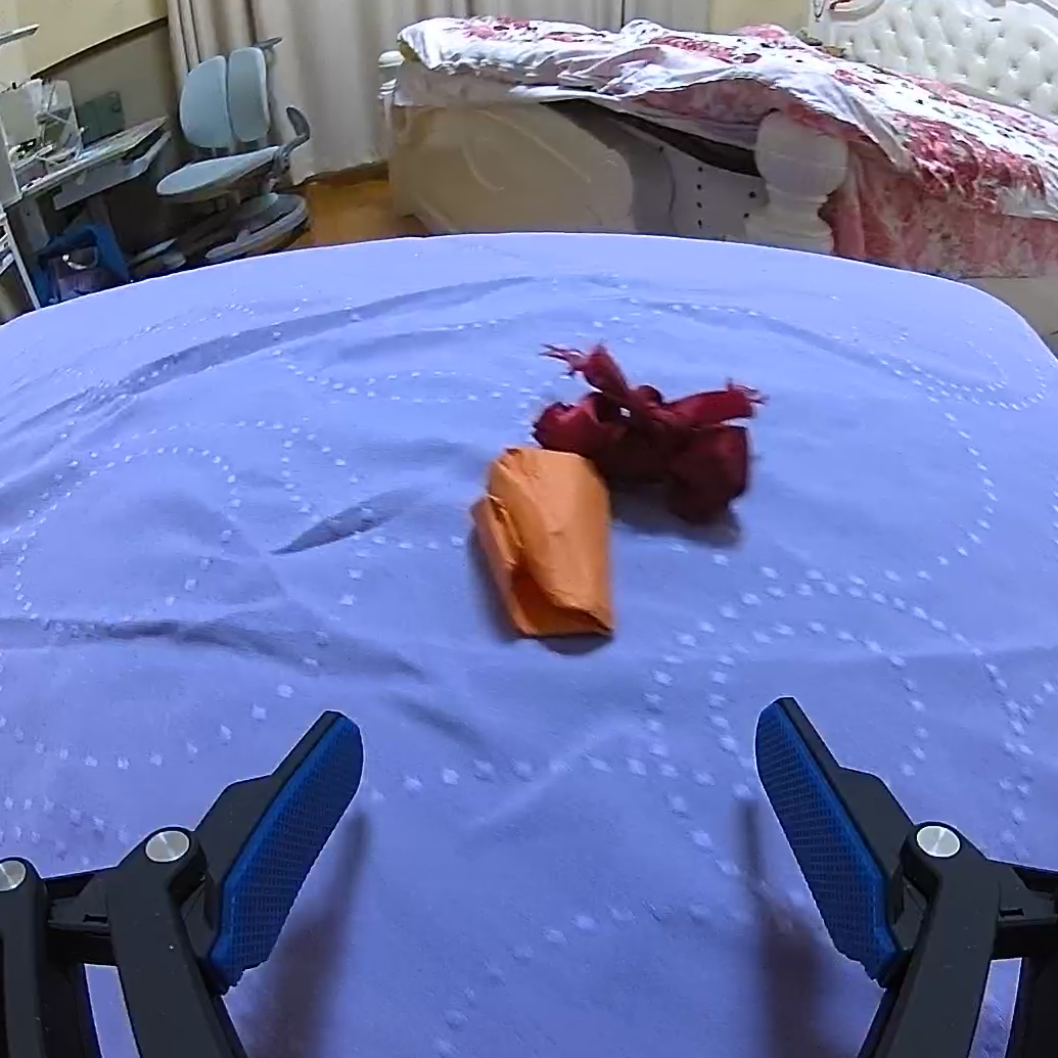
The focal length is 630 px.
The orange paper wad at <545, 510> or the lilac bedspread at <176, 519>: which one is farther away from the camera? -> That's the lilac bedspread.
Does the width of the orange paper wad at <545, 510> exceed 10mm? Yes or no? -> yes
